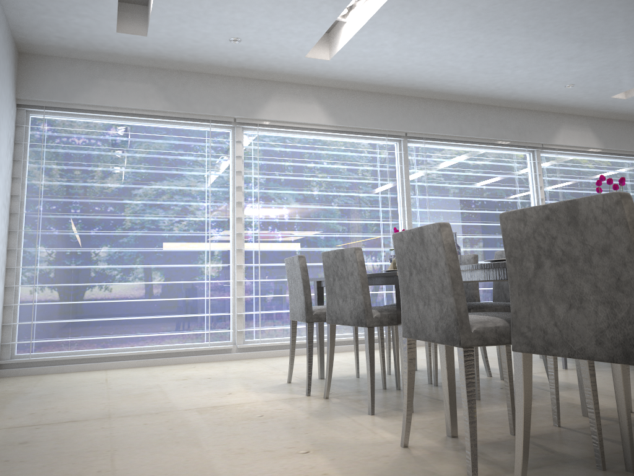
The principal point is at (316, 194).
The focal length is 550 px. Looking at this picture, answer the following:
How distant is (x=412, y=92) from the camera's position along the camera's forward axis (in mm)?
5563

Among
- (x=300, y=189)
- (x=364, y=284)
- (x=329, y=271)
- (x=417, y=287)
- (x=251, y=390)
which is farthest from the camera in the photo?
(x=300, y=189)

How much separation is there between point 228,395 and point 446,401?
4.56 ft

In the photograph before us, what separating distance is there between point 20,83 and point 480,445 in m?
4.19

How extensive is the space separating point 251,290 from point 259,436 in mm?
2768

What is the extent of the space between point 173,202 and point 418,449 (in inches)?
133

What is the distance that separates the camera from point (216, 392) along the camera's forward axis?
3119 millimetres

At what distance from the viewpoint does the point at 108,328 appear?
4427 mm

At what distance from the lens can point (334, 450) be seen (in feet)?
6.34

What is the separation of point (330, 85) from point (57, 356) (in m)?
3.31

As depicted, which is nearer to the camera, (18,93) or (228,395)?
(228,395)

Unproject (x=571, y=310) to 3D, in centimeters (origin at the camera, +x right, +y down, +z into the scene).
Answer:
(62, 28, 133)

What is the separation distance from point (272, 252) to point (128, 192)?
136 centimetres

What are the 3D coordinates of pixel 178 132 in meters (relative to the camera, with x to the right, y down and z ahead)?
(-1.24, -0.55, 4.90)

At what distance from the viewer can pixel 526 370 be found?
147 centimetres

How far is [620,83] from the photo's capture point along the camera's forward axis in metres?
5.49

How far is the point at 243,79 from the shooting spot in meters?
5.03

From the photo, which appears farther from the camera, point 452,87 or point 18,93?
point 452,87

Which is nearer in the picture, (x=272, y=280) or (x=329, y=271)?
(x=329, y=271)

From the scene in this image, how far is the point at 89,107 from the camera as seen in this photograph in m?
4.54

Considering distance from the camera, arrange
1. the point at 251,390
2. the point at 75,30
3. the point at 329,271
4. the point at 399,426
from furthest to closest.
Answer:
the point at 75,30, the point at 251,390, the point at 329,271, the point at 399,426

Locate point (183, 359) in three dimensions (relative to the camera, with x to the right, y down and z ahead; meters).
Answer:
(-1.08, 1.34, 4.44)

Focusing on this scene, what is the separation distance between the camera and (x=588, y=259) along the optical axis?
1.28 meters
